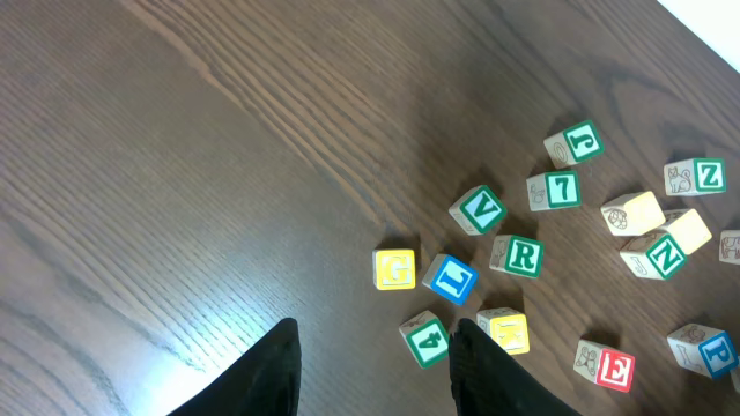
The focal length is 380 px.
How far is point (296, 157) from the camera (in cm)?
32.1
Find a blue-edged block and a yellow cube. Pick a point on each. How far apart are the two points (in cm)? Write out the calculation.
Blue-edged block: at (451, 277), depth ≈ 29.4 cm
Yellow cube: at (394, 266), depth ≈ 29.1 cm
Gap in the image plane ≈ 4.6 cm
Depth gap = 29.4 - 29.1 = 0.3 cm
Distance = sqrt(gap in the image plane^2 + depth gap^2) = sqrt(4.6^2 + 0.3^2) = 4.6 cm
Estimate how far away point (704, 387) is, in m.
0.34
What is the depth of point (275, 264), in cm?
31.2
